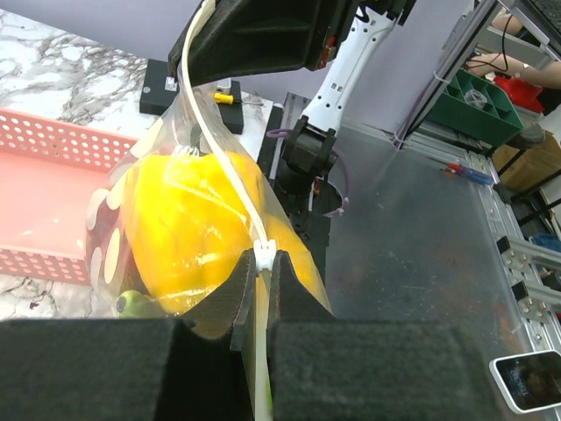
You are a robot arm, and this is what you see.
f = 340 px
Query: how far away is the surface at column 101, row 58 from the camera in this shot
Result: 0.732 m
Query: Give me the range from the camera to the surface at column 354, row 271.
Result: 0.575 m
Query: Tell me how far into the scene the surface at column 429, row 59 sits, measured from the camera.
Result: 0.730 m
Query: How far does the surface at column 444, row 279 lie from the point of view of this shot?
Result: 0.625 m
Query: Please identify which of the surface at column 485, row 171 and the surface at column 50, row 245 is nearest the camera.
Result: The surface at column 50, row 245
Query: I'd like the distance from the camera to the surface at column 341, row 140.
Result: 0.801 m
